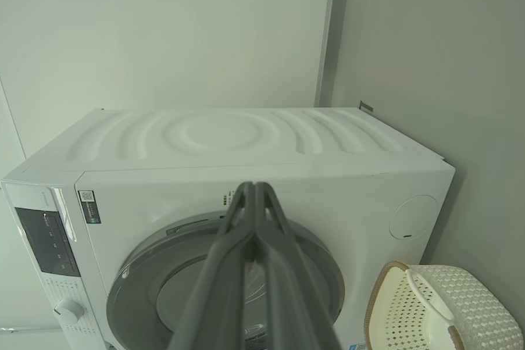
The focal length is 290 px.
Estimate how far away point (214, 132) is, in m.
0.70
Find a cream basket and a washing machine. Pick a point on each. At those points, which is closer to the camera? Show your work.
Cream basket: pixel (421, 337), depth ≈ 62.4 cm
Washing machine: pixel (119, 193), depth ≈ 46.5 cm
Depths: 46.5 < 62.4
Closer: washing machine
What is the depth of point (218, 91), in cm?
104.2
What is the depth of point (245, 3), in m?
0.93
